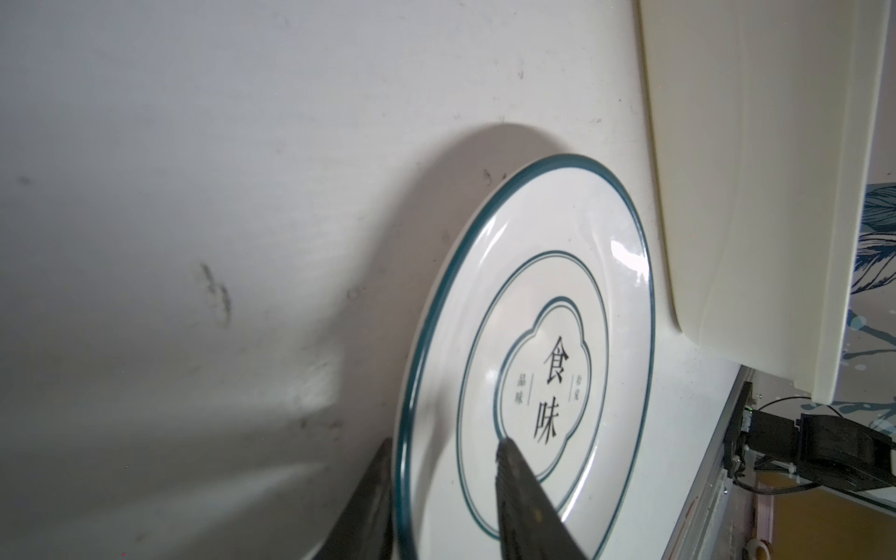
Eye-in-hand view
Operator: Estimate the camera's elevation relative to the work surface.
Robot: Approx. 7.9 centimeters.
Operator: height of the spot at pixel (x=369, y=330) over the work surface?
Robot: Approx. 0.0 centimeters.
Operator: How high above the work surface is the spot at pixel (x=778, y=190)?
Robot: Approx. 5.7 centimeters.
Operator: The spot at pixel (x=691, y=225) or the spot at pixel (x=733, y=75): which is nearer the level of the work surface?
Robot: The spot at pixel (x=691, y=225).
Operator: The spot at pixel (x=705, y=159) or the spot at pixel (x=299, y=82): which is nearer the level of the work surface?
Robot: The spot at pixel (x=299, y=82).
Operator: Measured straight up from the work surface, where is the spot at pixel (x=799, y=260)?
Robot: Approx. 6.8 centimeters.
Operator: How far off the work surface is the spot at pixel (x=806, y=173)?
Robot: Approx. 6.7 centimeters.
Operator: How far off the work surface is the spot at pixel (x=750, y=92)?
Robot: Approx. 4.5 centimeters.
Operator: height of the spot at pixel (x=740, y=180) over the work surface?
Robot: Approx. 4.1 centimeters.
